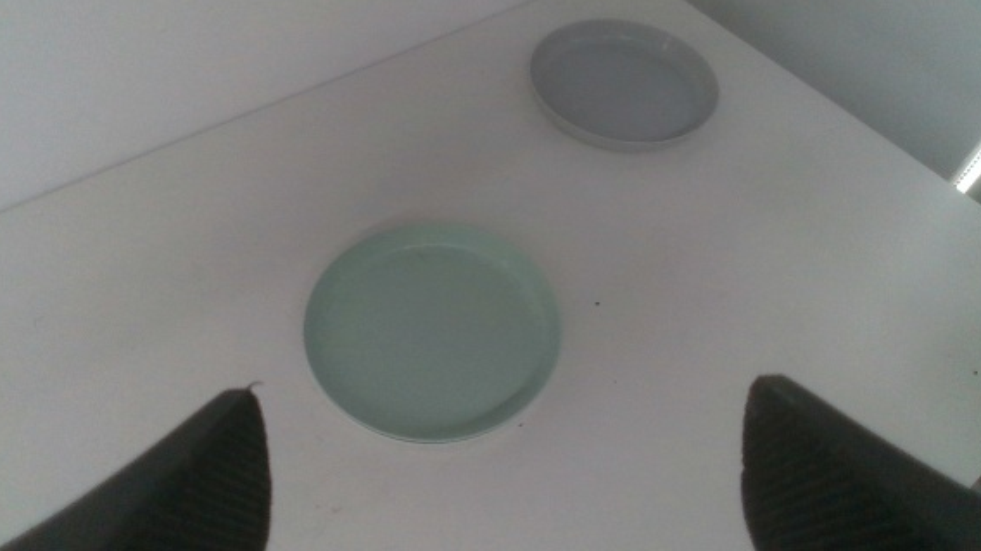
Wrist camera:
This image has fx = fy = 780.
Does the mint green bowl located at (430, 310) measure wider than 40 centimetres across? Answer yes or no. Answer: No.
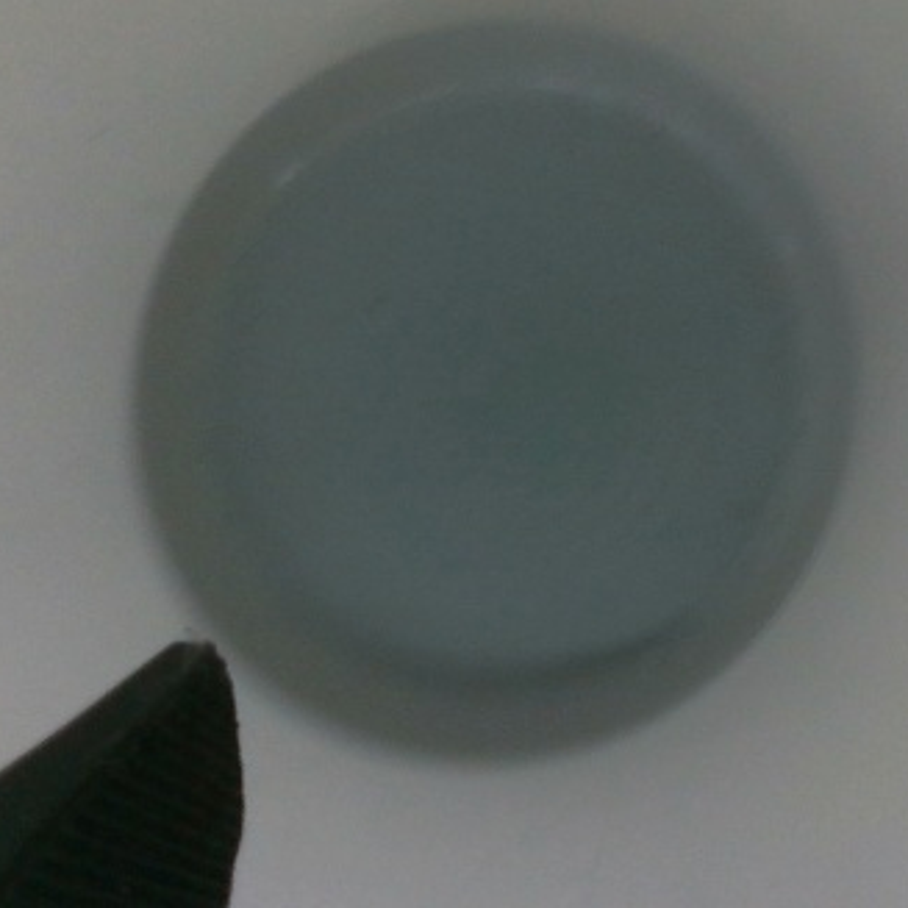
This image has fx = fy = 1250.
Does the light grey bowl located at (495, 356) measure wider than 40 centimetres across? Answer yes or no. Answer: No.
